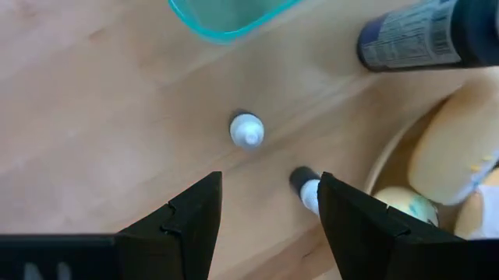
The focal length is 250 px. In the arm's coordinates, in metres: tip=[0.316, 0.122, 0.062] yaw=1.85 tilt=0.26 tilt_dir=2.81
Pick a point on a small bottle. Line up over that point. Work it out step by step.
Small bottle: pixel (246, 128)
Going straight down, the gripper lands at: (253, 158)
Error right in the picture ~ -0.011 m
Error up in the picture ~ 0.024 m
Picture right, in the arm's axes = (cos(yaw), sin(yaw)) = (cos(1.85), sin(1.85)) = (-0.276, 0.961)
Picture up, in the arm's axes = (-sin(yaw), cos(yaw)) = (-0.961, -0.276)
Move = error right * picture right + error up * picture up = -0.011 * (-0.276, 0.961) + 0.024 * (-0.961, -0.276) = (-0.020, -0.017) m
Goal = tip + move = (0.316, 0.122) + (-0.020, -0.017) = (0.296, 0.105) m
Distance to move = sqrt((-0.020)**2 + (-0.017)**2) = 0.026 m
Lined up already (within 0.02 m)? 0.026 >= 0.02, so no
